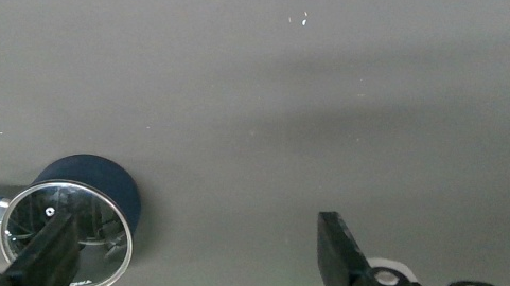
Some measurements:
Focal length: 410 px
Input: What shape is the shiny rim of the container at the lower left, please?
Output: The rim is round.
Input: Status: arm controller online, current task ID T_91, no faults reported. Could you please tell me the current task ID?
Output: The current task ID is T_91.
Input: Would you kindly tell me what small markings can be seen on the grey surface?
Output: A few tiny white specks
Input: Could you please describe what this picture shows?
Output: A plain grey surface is seen from above, with a dark blue pot-like container with a glassy top at the lower left and dark gripper parts along the bottom edge.
Input: Is the dark blue pot at 100,175 positioned to the left or right of the gripper in this frame? Answer in a sentence.
Output: Relative to the gripper, the dark blue pot at 100,175 is on the left.
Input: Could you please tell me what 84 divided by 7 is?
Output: 84 divided by 7 is 12.
